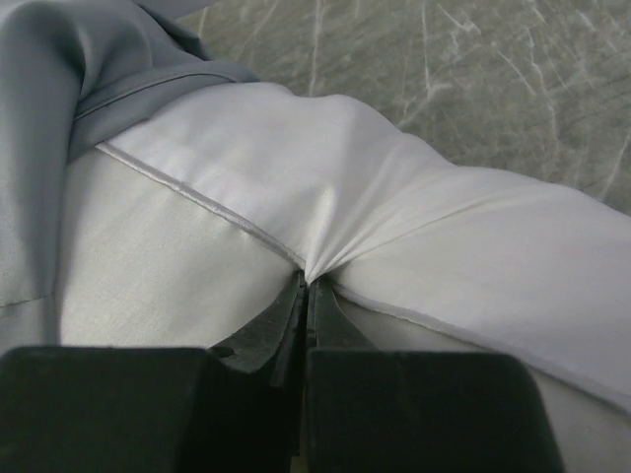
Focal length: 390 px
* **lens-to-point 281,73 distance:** 41.7 cm
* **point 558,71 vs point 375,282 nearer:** Point 375,282
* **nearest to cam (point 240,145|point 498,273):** Point 498,273
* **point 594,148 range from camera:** 32.3 cm
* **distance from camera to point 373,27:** 39.8 cm
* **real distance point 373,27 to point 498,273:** 33.6 cm
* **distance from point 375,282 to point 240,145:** 9.3 cm
